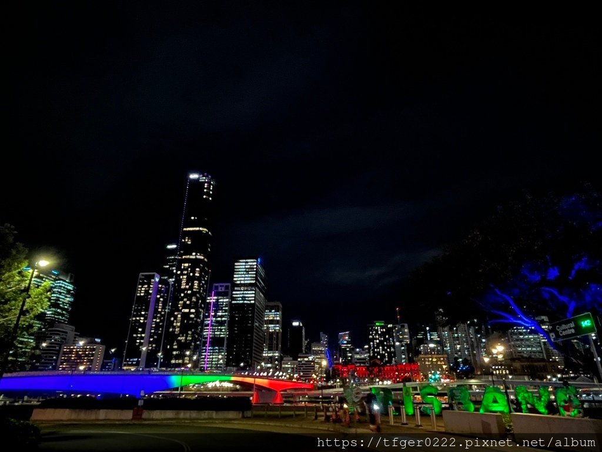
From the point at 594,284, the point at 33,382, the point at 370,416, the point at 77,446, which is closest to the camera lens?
the point at 77,446

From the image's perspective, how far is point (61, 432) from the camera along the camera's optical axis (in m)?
19.9

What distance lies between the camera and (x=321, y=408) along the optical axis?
119 feet

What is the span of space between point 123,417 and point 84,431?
8.48 meters

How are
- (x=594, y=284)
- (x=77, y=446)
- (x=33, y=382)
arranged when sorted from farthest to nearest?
(x=33, y=382)
(x=594, y=284)
(x=77, y=446)

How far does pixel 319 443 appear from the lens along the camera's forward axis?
49.3ft

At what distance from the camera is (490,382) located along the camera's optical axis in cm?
7069

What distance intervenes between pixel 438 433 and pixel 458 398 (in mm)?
7870

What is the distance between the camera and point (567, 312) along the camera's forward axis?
25.4 meters

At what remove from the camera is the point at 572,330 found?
1286 cm

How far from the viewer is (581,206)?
2230 cm

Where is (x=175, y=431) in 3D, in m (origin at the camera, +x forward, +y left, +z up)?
(20.20, 7.20, -11.79)

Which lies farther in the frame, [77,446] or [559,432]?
[77,446]

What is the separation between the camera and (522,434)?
1277cm

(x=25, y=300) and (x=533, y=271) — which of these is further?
(x=533, y=271)

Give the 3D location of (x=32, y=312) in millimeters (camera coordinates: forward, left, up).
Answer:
(20812, 15895, -5090)

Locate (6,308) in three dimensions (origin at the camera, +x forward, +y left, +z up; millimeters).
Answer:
(20078, 16775, -4709)

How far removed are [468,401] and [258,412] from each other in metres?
22.9

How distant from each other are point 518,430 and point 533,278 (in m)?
14.9

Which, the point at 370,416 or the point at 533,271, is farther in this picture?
the point at 533,271

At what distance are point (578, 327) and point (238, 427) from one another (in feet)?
64.8

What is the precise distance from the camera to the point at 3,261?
18734 millimetres

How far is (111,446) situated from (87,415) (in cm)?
1756
